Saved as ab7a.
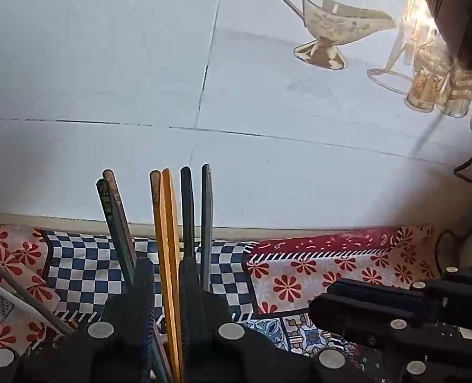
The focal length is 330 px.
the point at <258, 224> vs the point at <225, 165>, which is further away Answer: The point at <258, 224>, it's more distant.
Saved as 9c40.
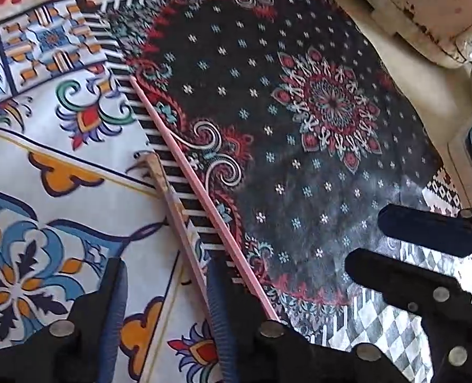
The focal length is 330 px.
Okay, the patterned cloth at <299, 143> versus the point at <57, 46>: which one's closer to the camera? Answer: The point at <57, 46> is the nearer one.
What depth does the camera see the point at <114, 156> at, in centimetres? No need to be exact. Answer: It's roughly 16 cm from the lens.
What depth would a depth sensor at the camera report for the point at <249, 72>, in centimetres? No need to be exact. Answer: The camera is 22 cm from the point at <249, 72>.
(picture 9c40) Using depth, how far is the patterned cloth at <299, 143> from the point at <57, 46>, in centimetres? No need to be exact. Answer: approx 17 cm
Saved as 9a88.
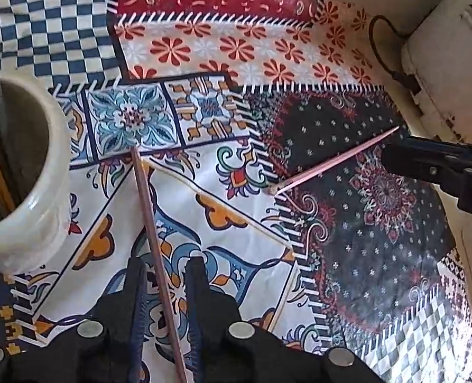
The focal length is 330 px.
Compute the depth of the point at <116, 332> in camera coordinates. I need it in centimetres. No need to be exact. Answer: Maybe 7 cm.
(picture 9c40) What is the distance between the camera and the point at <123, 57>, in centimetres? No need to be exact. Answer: About 18 cm.
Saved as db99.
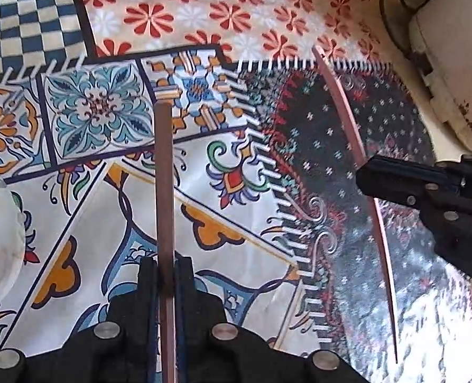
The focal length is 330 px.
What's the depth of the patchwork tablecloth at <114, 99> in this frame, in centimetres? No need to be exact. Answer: 19 cm or so.
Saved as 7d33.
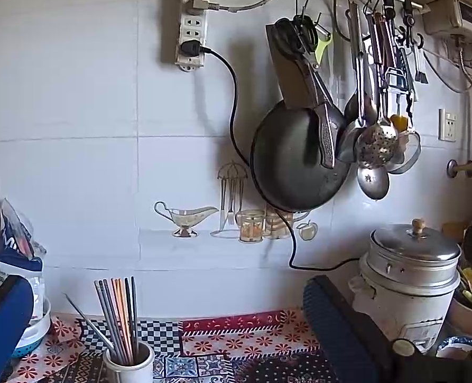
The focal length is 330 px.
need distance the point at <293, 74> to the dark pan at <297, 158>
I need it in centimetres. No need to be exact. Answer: Approximately 16 cm.
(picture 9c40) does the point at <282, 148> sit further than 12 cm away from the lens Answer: yep
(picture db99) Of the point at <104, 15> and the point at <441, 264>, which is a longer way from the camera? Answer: That's the point at <441, 264>.
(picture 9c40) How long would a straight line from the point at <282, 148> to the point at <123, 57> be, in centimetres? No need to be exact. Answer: Just about 12 cm.
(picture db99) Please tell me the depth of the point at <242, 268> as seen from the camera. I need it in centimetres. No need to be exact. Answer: It's roughly 19 cm from the lens.
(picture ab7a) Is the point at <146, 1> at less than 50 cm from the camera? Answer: yep
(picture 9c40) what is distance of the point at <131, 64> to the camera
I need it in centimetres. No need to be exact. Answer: It's about 18 cm away.
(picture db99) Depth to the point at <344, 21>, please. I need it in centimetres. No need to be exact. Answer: Somewhere near 34 cm.
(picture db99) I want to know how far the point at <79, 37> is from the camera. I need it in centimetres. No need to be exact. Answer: It's 19 cm away.
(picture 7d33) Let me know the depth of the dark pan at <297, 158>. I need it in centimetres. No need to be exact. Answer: I'd say 62 cm.
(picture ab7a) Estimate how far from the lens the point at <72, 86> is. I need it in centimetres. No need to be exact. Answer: Roughly 23 cm from the viewpoint.
